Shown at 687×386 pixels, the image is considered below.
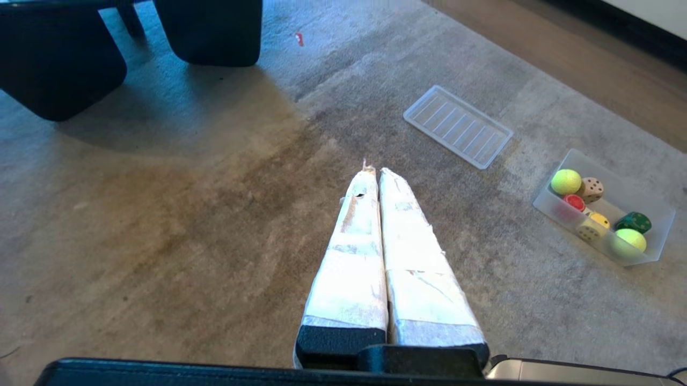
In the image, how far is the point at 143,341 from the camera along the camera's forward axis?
0.632 meters

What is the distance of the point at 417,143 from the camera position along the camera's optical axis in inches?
36.74

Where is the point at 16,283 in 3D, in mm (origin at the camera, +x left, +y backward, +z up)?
(630, -663, -164)

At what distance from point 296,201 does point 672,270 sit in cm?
90.0

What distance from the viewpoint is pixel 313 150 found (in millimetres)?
889

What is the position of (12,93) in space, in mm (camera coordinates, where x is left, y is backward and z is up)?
(720, -749, 228)

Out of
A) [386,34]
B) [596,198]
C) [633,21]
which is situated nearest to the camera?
[596,198]

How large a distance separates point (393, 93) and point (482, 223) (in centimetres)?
46.0

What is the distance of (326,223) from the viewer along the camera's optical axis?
78.6 cm

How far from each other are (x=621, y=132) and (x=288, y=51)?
1.047 m

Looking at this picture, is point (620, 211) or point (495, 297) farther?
point (620, 211)

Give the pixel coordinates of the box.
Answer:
(660, 215)

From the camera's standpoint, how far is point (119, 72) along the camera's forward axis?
0.922m

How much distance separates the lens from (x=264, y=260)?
0.729 meters

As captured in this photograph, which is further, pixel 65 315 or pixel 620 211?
pixel 620 211

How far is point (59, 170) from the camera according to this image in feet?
2.606

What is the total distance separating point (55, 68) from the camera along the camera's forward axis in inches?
30.46

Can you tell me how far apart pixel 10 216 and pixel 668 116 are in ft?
5.955
